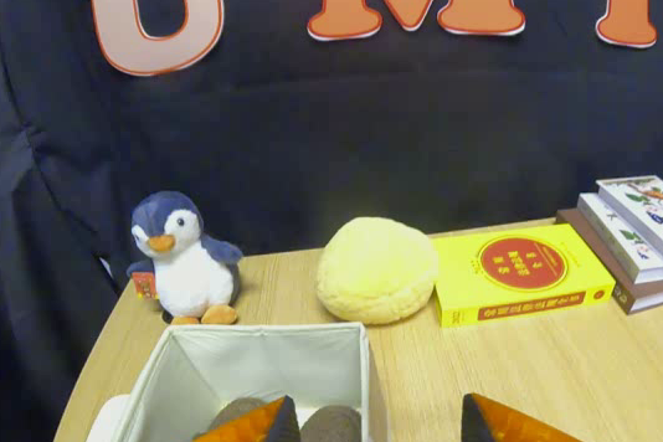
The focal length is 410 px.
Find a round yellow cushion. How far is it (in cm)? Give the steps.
Position in the image: (376, 270)
Edge pixels: (319, 260), (435, 282)
Size in pixels = sqrt((435 - 319)^2 + (282 - 260)^2) = 118 px
Actual size: about 15.1 cm
Depth = focal length * actual size / size in pixels = 410 * 15.1 / 118 = 52.5 cm
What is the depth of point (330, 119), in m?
0.668
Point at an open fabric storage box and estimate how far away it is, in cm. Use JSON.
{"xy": [344, 358], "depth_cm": 34.9}
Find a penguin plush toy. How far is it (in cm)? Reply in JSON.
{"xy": [183, 261], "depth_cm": 51.8}
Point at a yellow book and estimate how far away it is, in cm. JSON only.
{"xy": [518, 273], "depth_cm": 55.4}
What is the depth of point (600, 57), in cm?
60.9
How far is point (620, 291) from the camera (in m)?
0.519
